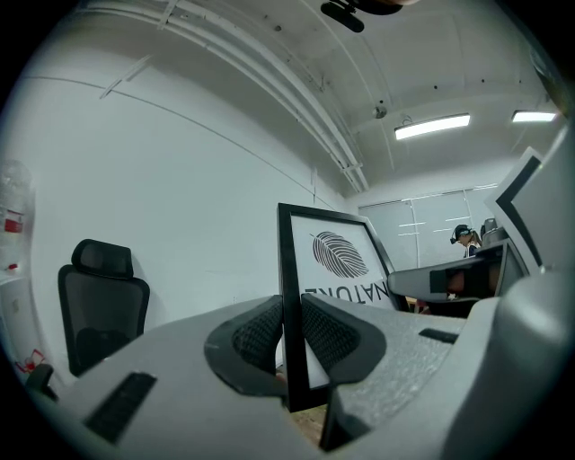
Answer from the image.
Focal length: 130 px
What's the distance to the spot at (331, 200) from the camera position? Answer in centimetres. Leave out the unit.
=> 255.8
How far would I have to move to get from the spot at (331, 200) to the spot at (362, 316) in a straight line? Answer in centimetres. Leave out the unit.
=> 269.1
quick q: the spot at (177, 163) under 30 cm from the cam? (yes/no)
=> no
